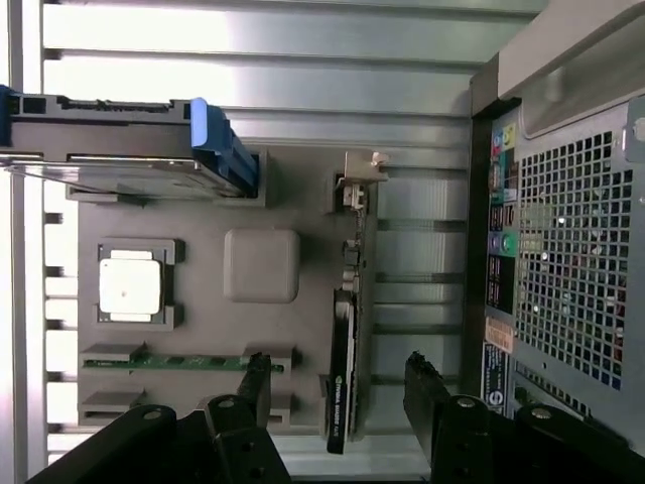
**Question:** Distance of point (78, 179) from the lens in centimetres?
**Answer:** It's about 19.1 centimeters away.

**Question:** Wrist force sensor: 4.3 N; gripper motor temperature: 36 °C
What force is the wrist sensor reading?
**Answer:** 4.3 N

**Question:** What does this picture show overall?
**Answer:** A robot gripper hovers over a grey board holding computer parts on a ridged metal surface, with a computer case to the right.

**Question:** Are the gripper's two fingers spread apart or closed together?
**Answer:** Spread apart

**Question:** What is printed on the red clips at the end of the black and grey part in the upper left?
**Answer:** The clips on that part are blue, not red.

